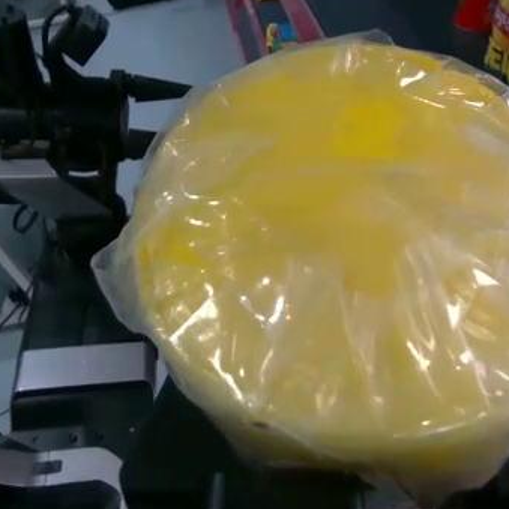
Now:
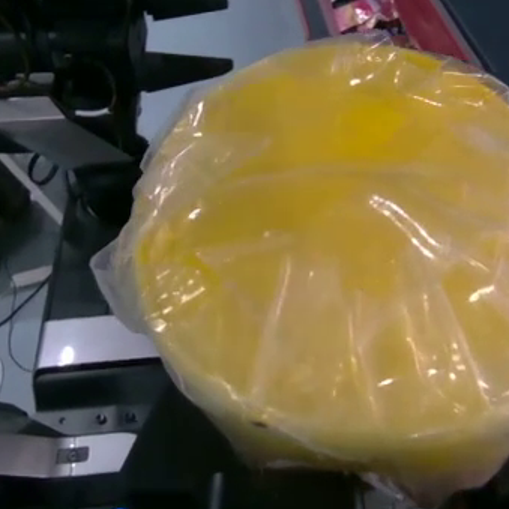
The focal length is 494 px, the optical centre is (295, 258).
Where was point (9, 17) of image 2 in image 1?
[24, 96]
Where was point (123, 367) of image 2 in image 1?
[95, 389]
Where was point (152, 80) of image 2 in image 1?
[135, 149]
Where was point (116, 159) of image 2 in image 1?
[96, 212]
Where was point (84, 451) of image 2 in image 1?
[58, 464]
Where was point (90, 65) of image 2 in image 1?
[86, 136]
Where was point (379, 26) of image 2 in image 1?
hidden
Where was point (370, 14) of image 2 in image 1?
hidden
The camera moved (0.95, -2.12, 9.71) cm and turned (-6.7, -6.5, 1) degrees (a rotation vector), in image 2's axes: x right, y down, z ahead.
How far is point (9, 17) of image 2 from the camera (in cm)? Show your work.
Same point in image 1: (24, 96)
Lens distortion: small
With the camera's turn undone = (24, 96) rotated by (6.7, 6.5, -1) degrees = (80, 44)
Disparity in x = 80 - 9 = 71 px
Pixels from centre = 80 - 295 = -215 px
Depth = (focal length · move right - pixels from centre · move ahead) / disparity = (494 · 0.95 - (-215) · 9.71) / 71 = (469.3 - (-2087.65)) / 71 = 2556.95 / 71 = 36.0 cm
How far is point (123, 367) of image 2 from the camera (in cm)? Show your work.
Same point in image 1: (95, 389)
Lens distortion: small
With the camera's turn undone = (95, 389) rotated by (6.7, 6.5, -1) degrees = (163, 328)
Disparity in x = 163 - 123 = 40 px
Pixels from centre = 163 - 295 = -132 px
Depth = (focal length · move right - pixels from centre · move ahead) / disparity = (494 · 0.95 - (-132) · 9.71) / 40 = (469.3 - (-1281.72)) / 40 = 1751.02 / 40 = 43.8 cm
